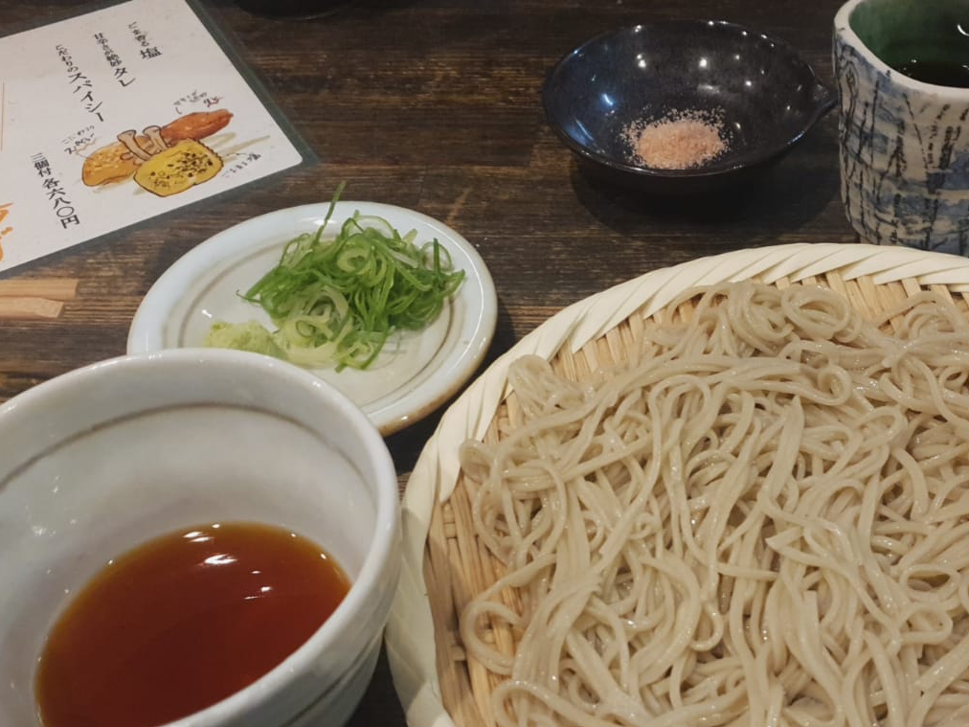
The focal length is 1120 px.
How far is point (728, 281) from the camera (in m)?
0.333
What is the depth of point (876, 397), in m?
0.307
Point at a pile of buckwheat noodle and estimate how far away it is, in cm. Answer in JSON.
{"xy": [860, 602], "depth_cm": 26.8}
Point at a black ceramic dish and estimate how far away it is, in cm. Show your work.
Location: (682, 84)
Edge pixels: (541, 100), (835, 97)
Size in pixels = √((835 − 541)² + (100 − 97)²) = 294 px
True size ≈ 10.9 cm
Distance = focal length × true size / size in pixels = 1120 × 10.9 / 294 = 41.5 cm
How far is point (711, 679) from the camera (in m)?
0.267
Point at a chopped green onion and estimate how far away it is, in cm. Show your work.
Location: (354, 290)
Edge pixels: (268, 316), (454, 261)
Size in pixels = √((454 − 268)² + (316 − 261)²) = 194 px
True size ≈ 6.1 cm
Distance = focal length × true size / size in pixels = 1120 × 6.1 / 194 = 35.2 cm
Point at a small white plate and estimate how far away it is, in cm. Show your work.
Location: (401, 357)
Edge pixels: (160, 278), (490, 342)
Size in pixels = √((490 − 160)² + (342 − 278)²) = 336 px
True size ≈ 10.5 cm
Distance = focal length × true size / size in pixels = 1120 × 10.5 / 336 = 35.0 cm
